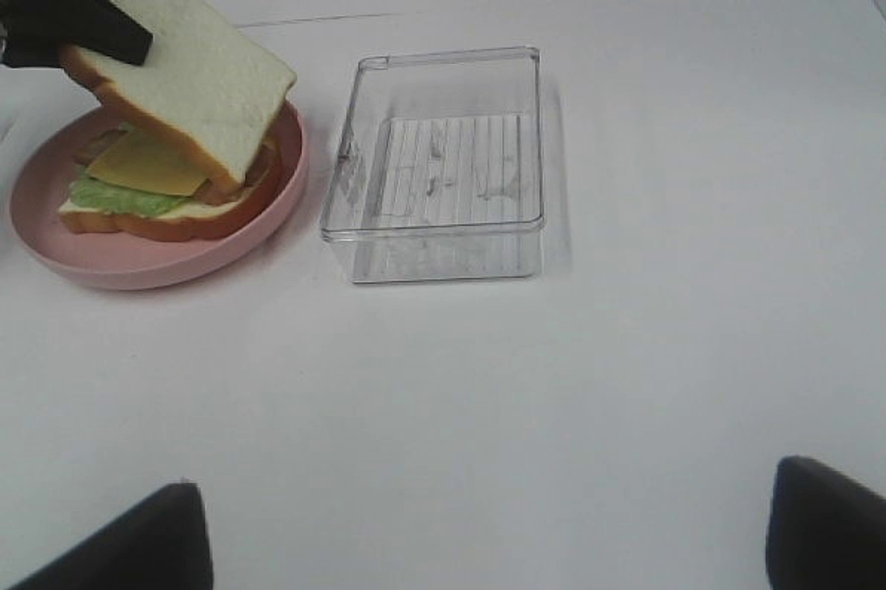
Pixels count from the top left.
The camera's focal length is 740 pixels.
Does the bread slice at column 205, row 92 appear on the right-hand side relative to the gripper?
No.
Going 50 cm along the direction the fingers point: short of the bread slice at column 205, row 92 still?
No.
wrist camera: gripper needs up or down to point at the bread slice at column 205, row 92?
In the wrist camera image, pointing straight at the bread slice at column 205, row 92 requires the gripper to move up.
